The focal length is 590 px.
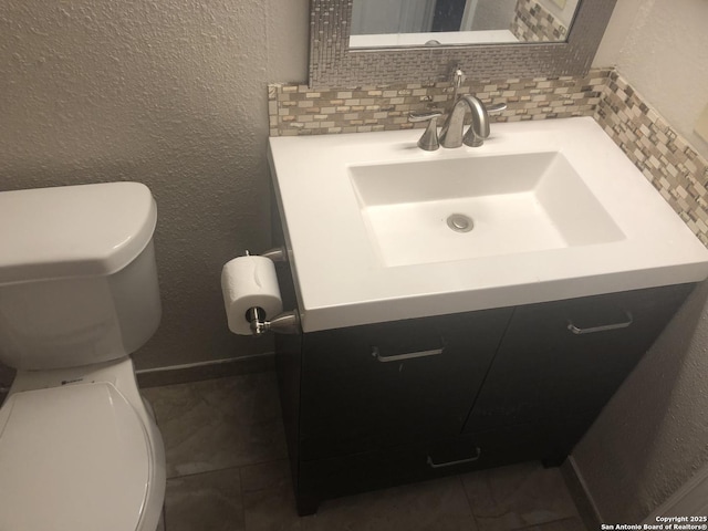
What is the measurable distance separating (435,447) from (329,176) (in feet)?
2.24

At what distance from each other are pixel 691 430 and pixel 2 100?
58.1 inches

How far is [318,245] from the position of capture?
3.26 feet

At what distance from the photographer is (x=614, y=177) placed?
1213mm

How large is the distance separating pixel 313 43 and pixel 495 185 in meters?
0.50

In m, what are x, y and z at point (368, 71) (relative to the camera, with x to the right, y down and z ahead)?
(0.03, -0.38, 1.15)

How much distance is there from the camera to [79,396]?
1213mm

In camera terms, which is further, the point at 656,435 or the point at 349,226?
the point at 656,435

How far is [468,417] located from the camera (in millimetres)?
1297

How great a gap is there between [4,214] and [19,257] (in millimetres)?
113

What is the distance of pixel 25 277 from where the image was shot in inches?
41.4

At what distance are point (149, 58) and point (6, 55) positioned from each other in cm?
23

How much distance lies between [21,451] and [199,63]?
0.81 meters

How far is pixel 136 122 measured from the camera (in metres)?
1.15

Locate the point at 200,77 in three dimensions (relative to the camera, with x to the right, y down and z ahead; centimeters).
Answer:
(-29, -35, 111)

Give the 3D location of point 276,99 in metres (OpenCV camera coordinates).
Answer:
(-0.15, -0.33, 1.16)

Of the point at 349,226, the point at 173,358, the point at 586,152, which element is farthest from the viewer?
the point at 173,358

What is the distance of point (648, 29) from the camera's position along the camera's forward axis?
118cm

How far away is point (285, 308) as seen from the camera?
1.21 meters

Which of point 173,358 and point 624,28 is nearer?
point 624,28

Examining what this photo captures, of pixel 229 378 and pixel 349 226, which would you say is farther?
pixel 229 378

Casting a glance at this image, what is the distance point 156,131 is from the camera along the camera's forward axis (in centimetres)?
117

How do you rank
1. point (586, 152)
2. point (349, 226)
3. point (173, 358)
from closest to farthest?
point (349, 226) < point (586, 152) < point (173, 358)
